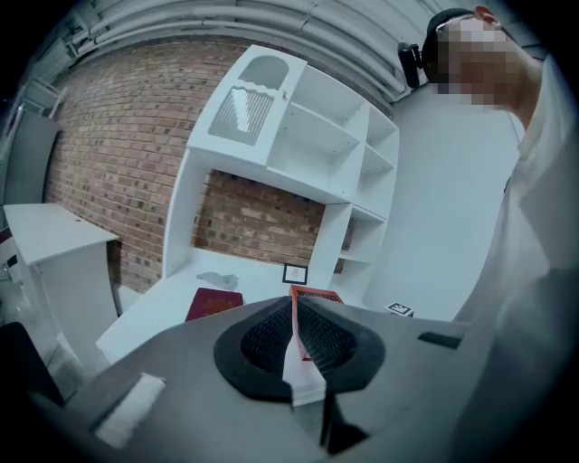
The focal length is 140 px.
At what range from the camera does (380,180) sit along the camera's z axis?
73.4cm

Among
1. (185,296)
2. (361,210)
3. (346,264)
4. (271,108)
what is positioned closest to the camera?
(185,296)

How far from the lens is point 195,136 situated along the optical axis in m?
0.37

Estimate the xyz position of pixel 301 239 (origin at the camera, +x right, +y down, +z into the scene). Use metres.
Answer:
(0.071, 0.062, 0.868)

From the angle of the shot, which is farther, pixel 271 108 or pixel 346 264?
pixel 346 264

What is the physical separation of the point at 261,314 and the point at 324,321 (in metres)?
0.04

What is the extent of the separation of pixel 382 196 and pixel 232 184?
0.86 m

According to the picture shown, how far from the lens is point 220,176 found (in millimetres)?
684

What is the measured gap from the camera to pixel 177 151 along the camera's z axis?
1.942 feet

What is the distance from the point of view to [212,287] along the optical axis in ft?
1.59

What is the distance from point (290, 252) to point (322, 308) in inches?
30.63

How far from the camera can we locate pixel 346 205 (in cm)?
61.5

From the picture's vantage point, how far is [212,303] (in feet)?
1.14

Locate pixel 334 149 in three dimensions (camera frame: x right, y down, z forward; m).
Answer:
(0.249, -0.456, 0.703)

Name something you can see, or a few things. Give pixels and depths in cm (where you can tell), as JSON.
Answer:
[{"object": "orange book", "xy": [317, 292]}, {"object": "dark red book", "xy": [213, 304], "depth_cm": 34.5}]

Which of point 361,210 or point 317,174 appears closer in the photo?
point 361,210

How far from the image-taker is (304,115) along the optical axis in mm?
501

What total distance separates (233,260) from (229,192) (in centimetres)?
37.6
